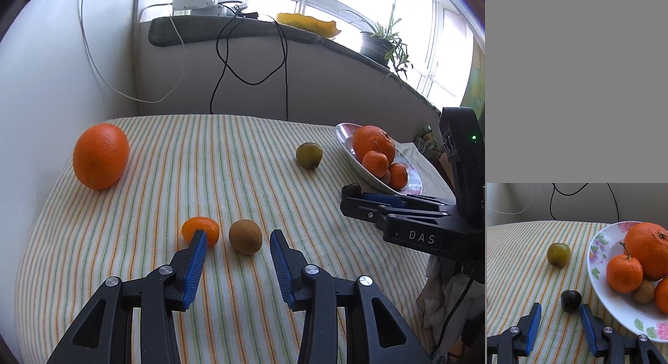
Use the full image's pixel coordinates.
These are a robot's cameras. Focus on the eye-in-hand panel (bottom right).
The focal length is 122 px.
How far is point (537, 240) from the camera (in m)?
0.22
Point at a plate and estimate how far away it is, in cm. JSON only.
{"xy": [646, 329], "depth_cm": 7.5}
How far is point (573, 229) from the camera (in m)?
0.22
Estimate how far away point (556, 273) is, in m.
0.17
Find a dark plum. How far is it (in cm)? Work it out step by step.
Location: (571, 300)
Opposite edges: (560, 300), (581, 302)
Size in pixels = sqrt((581 - 560)^2 + (302 - 300)^2) = 21 px
Real size: about 2.1 cm
Distance = focal length * real size / size in pixels = 122 * 2.1 / 21 = 12.2 cm
